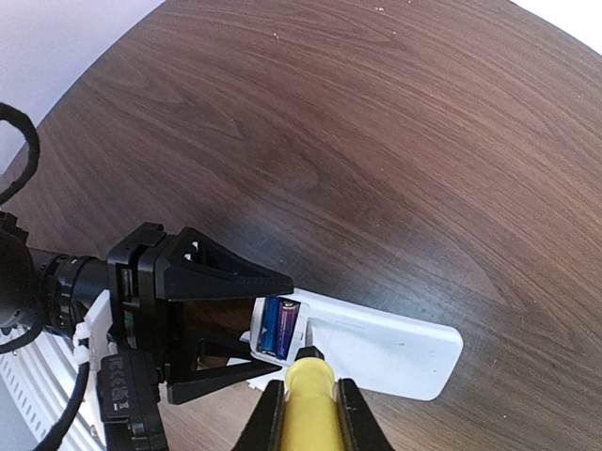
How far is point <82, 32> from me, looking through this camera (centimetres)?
36.1 centimetres

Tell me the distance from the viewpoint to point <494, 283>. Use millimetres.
217 millimetres

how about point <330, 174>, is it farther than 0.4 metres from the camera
Nope

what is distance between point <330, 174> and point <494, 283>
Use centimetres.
16.2 centimetres

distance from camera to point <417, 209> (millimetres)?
246 millimetres

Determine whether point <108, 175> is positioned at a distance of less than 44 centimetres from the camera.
Yep

